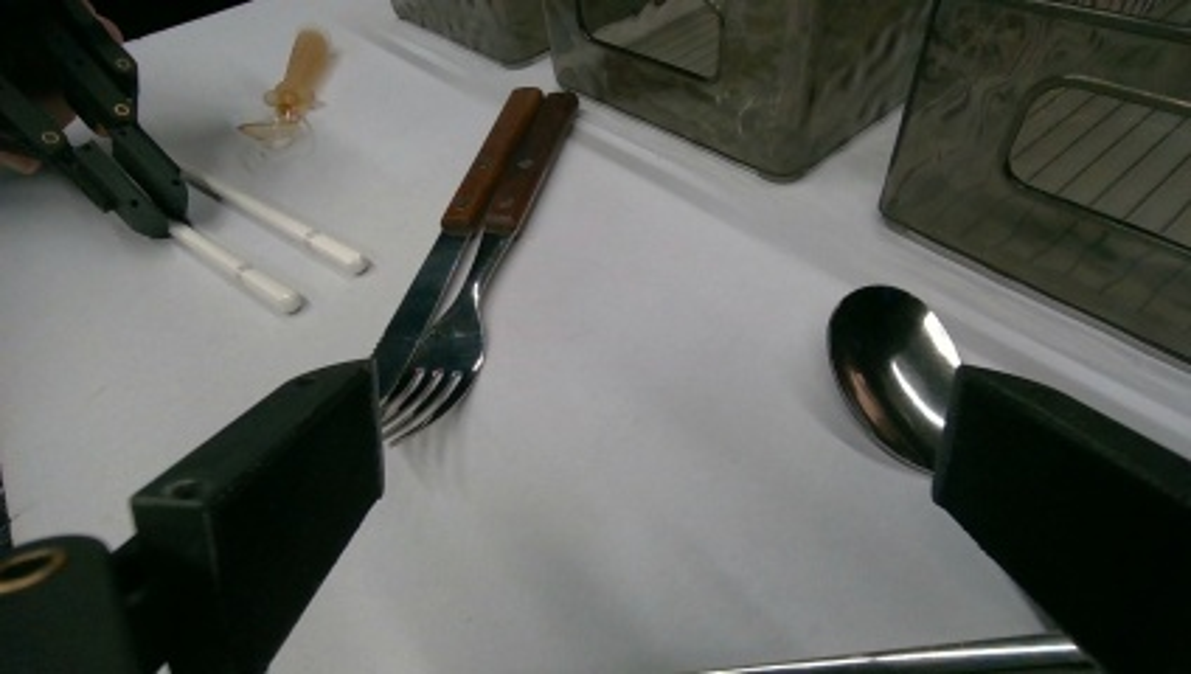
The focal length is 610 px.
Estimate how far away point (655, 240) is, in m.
0.22
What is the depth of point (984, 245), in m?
0.18
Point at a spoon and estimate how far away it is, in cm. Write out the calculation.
Position in the image: (894, 358)
Edge pixels: (853, 413), (948, 334)
Size in pixels = sqrt((948 - 853)**2 + (413 - 334)**2) = 124 px
Actual size ~ 3.3 cm
Distance from the camera = focal length * actual size / size in pixels = 610 * 3.3 / 124 = 16.2 cm
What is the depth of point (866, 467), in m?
0.15
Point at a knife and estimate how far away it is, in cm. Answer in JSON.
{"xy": [464, 212], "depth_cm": 23.2}
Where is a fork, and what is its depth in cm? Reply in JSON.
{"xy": [445, 366], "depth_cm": 19.1}
